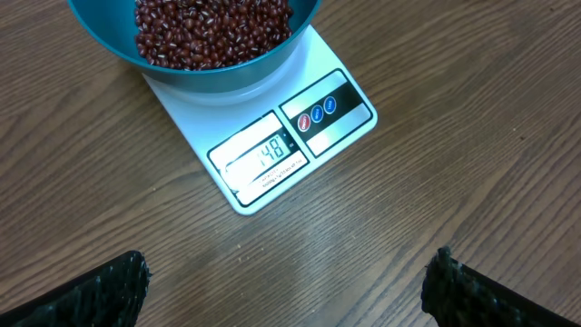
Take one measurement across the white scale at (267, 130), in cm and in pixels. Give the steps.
True size: about 14.9 cm
Edges: (193, 149), (333, 53)
Apparent size = sqrt((333 - 193)^2 + (149 - 53)^2) = 170 px
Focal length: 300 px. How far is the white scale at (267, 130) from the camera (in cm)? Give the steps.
Distance from the camera = focal length * true size / apparent size = 300 * 14.9 / 170 = 26.3 cm
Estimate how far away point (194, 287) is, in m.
0.23
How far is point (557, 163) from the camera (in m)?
0.28
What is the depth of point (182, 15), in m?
0.23
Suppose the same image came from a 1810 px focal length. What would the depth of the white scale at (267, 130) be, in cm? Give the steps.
Distance from the camera = focal length * true size / apparent size = 1810 * 14.9 / 170 = 158.6 cm
